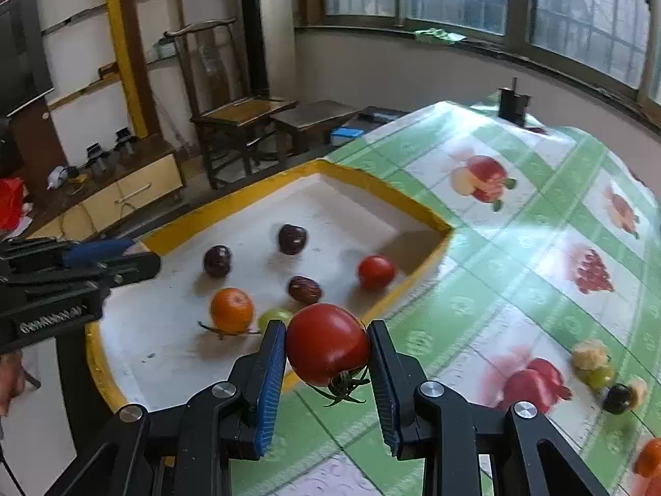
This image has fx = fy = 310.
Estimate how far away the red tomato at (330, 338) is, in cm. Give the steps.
Physical size: about 3.0 cm
Opposite edges: (289, 360), (360, 323)
Apparent size = sqrt((360 - 289)^2 + (360 - 323)^2) = 80 px
Depth = focal length * physical size / apparent size = 310 * 3.0 / 80 = 11.6 cm
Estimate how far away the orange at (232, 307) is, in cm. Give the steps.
Physical size: about 3.6 cm
Opposite edges: (232, 287), (232, 333)
Apparent size = 333 - 287 = 46 px
Depth = focal length * physical size / apparent size = 310 * 3.6 / 46 = 24.3 cm
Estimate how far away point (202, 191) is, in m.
1.749
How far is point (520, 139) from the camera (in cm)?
38.6
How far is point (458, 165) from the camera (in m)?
0.373
